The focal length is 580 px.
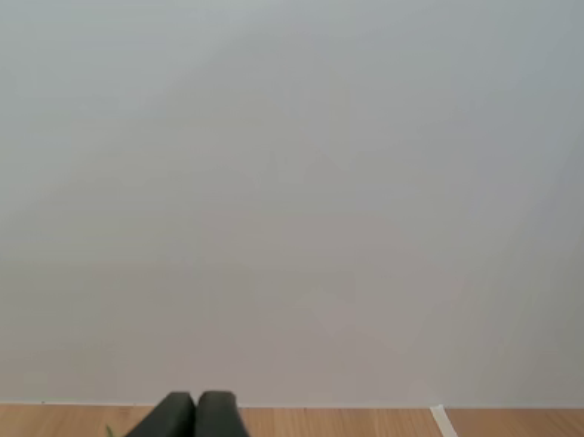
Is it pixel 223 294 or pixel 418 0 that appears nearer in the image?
pixel 418 0

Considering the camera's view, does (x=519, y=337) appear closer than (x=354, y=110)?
No

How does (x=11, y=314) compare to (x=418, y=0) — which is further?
(x=11, y=314)

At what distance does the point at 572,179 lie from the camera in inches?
18.25

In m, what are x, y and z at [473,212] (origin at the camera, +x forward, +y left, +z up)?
(0.468, -0.145, 0.004)

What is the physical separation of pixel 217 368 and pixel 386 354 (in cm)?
14.7

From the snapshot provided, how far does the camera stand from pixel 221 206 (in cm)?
45.9

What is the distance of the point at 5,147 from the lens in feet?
1.442

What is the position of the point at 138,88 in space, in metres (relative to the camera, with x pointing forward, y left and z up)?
(0.434, 0.116, 0.098)

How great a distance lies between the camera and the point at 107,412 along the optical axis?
48.3cm

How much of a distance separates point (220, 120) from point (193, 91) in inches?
1.16

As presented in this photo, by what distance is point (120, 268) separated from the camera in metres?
0.467

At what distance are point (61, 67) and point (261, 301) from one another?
0.240m

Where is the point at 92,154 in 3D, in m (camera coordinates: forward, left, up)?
(0.444, 0.156, 0.049)

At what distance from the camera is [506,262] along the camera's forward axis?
1.571 feet

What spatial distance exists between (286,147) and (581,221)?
9.65 inches

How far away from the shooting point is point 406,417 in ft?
1.616

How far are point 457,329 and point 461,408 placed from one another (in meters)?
0.077

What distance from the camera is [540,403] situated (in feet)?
1.678

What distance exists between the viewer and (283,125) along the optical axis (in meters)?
0.446

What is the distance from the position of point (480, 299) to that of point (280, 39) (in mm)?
266
